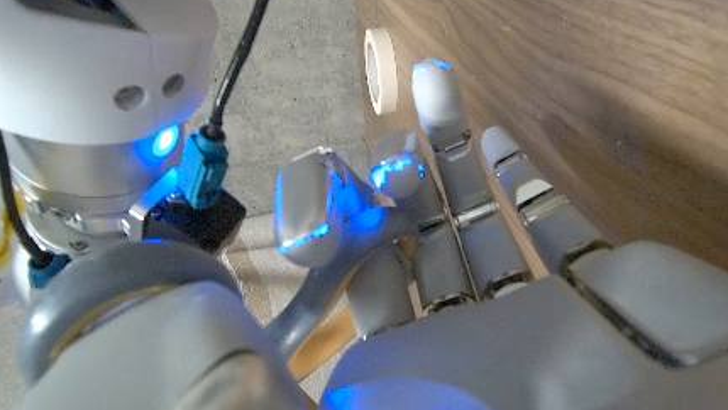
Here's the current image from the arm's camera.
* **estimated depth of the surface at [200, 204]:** 145 mm
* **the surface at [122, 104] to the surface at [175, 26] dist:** 25 mm
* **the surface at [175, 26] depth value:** 114 mm
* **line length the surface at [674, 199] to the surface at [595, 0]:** 83 mm
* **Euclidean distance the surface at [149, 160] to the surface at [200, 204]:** 24 mm
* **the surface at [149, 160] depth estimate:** 146 mm
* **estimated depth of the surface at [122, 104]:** 115 mm
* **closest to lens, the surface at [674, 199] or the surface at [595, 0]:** the surface at [674, 199]
